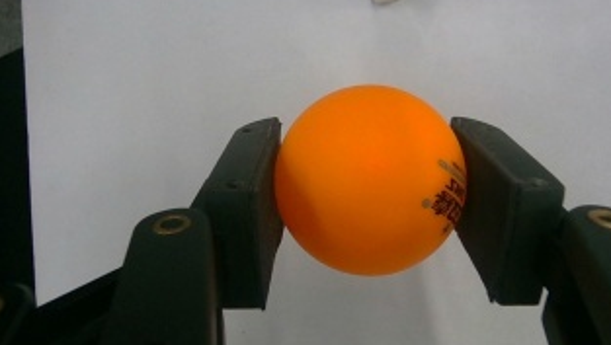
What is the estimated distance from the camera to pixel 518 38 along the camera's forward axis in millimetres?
159

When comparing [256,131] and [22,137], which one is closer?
[256,131]

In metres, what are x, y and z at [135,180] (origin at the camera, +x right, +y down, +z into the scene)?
(-0.069, 0.003, 0.179)

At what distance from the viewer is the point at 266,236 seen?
85 millimetres

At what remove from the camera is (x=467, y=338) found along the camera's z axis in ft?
0.471

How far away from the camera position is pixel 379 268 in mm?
91

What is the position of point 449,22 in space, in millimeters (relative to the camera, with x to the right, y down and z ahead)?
(58, -61, 165)

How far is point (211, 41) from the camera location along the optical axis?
0.184m

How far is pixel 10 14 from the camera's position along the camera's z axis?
1053mm

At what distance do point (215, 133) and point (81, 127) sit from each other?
0.061 m

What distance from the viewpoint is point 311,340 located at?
0.154 m

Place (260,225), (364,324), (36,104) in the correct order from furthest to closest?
(36,104) → (364,324) → (260,225)

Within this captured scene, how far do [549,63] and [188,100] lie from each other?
14.5cm

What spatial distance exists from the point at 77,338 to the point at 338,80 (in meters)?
0.129

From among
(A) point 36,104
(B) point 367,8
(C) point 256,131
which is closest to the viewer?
(C) point 256,131

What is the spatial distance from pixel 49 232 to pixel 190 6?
11.2 centimetres

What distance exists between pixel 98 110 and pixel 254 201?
139 millimetres

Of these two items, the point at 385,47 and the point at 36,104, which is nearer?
the point at 385,47

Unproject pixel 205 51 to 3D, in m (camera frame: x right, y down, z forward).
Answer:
(-0.042, -0.052, 0.184)

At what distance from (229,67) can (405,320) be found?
0.400 feet

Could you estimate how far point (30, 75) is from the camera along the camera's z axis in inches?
7.81

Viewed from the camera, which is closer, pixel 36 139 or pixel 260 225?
pixel 260 225

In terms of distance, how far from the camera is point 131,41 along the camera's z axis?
0.192 m
